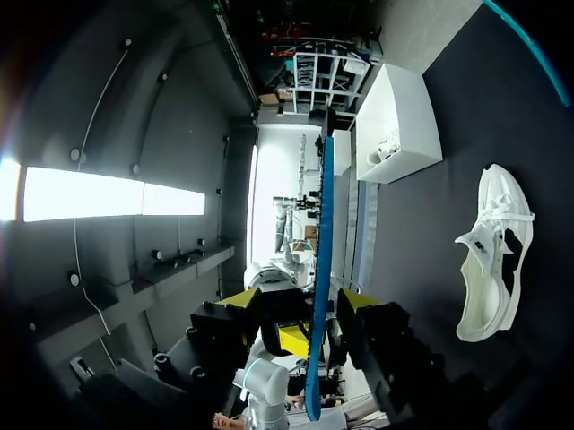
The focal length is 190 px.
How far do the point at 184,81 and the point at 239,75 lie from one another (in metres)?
1.50

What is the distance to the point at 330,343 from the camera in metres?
1.66

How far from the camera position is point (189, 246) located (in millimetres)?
3368

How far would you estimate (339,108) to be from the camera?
426.2cm

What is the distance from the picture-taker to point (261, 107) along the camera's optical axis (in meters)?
4.63

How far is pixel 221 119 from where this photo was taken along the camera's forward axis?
408.2 centimetres

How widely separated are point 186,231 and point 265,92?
3.72 meters

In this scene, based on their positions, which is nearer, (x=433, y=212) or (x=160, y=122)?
(x=433, y=212)

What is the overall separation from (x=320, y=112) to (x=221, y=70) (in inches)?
98.83

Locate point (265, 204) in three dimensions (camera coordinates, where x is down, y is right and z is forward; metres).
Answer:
(-0.409, -0.897, 4.808)

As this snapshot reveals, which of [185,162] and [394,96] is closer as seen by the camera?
[394,96]

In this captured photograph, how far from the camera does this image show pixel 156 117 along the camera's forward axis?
1.93m

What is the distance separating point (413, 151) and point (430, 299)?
38.6 cm

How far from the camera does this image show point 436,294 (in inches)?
14.48

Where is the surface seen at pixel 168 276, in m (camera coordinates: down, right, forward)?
(0.802, -1.899, 2.129)

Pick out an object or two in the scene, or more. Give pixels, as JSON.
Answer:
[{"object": "insole", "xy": [320, 270]}]

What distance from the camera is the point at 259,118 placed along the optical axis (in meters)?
4.67

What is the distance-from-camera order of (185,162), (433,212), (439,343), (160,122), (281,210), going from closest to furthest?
(439,343) < (433,212) < (281,210) < (160,122) < (185,162)
